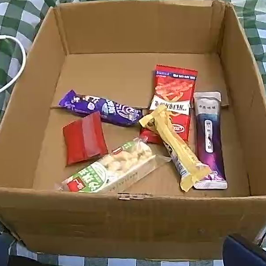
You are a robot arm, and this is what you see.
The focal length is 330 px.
**Looking at the red packet located at x=85, y=142, how wide is it in cm? Just the number.**
5.3

**From the camera, how far is the red wafer pack located at x=172, y=101 in cm? Just the number.**
45.6

**Depth check: which is nearer the camera, the yellow bar located at x=178, y=150 or the purple bar located at x=101, y=109?**
yellow bar

